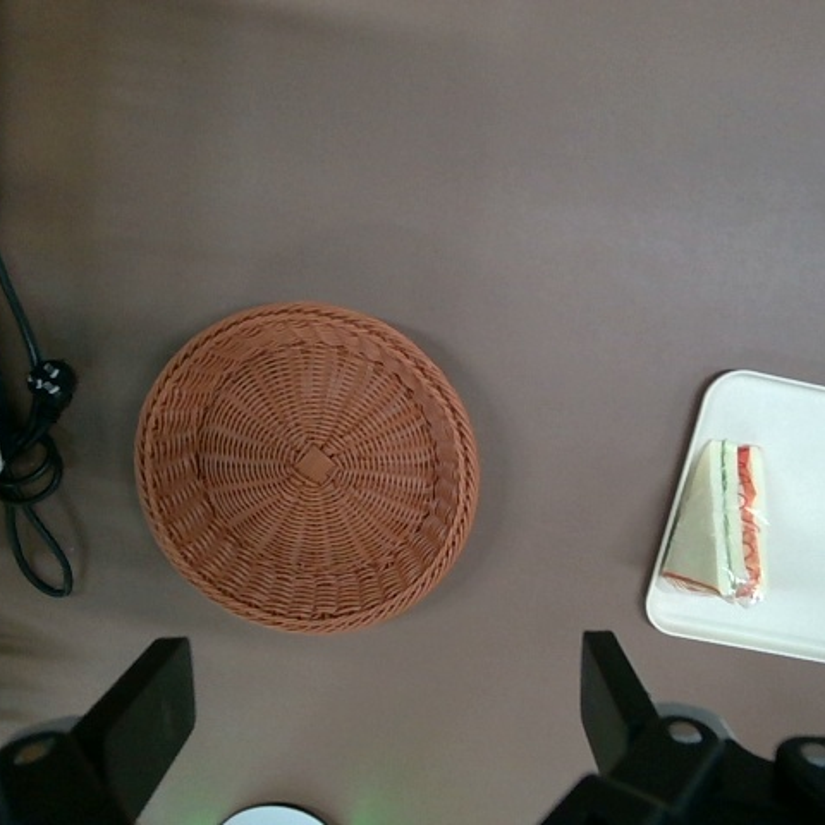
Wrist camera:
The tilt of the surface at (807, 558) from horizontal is 1°.
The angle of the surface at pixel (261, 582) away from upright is 41°.
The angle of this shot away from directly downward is 13°.
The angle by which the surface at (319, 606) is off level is 52°.
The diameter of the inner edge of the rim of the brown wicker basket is 27.5 cm.
